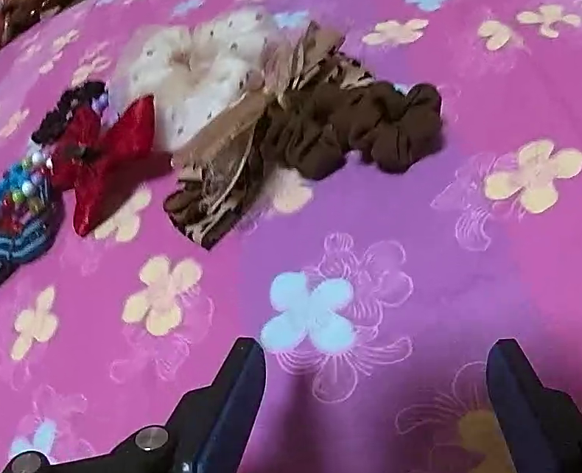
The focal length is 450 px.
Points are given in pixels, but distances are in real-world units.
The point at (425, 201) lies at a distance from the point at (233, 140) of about 3.4 inches.
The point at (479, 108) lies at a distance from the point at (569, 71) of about 2.7 inches.
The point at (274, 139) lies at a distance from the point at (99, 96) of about 7.9 inches.
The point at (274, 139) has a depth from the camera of 8.1 inches.
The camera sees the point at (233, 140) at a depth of 7.5 inches.
